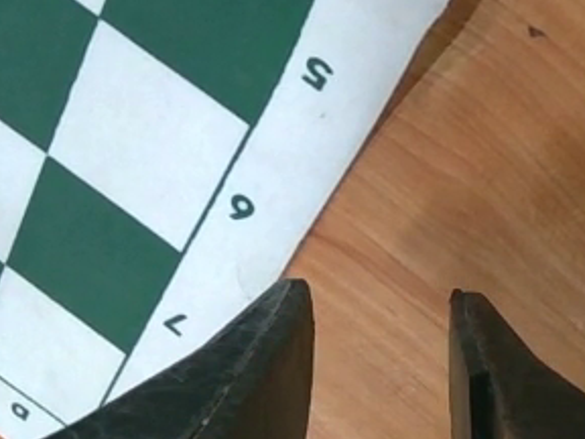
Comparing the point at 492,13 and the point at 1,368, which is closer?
the point at 492,13

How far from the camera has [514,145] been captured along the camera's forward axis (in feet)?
0.488

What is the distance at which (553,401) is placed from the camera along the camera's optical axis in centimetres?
8.9

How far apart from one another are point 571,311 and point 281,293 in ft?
0.190

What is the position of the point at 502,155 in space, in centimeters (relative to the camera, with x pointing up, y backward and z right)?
(1.1, -15.1, 3.7)

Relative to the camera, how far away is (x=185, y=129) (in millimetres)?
177

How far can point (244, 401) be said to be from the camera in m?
0.096

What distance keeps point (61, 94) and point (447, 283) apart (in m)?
0.088

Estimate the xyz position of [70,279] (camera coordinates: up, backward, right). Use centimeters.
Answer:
(-1.4, -21.2, -5.1)

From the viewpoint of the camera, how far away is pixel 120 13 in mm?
171

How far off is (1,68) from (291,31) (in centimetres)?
7.0

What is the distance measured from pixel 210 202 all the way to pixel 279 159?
0.81 inches

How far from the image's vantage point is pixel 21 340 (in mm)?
230

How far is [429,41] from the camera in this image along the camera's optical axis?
14.7 centimetres

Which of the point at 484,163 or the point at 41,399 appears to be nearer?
the point at 484,163

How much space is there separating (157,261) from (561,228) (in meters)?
0.090

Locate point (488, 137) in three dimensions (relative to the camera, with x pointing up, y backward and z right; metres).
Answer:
(0.014, -0.150, 0.035)

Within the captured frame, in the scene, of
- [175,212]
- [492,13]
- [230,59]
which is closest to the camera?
[492,13]

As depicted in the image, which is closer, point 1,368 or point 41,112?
point 41,112

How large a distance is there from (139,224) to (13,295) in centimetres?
4.8

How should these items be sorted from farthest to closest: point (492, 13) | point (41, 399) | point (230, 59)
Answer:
point (41, 399)
point (230, 59)
point (492, 13)

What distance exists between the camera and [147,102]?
0.178m

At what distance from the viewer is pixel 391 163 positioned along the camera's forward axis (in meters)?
0.161
